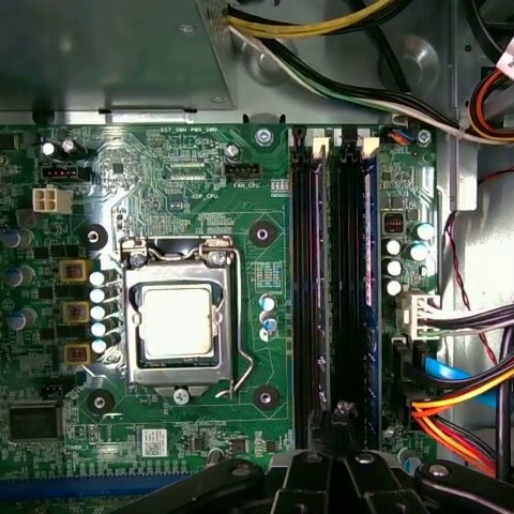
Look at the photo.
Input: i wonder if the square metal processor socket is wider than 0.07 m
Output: No.
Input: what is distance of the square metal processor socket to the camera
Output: Around 0.187 m.
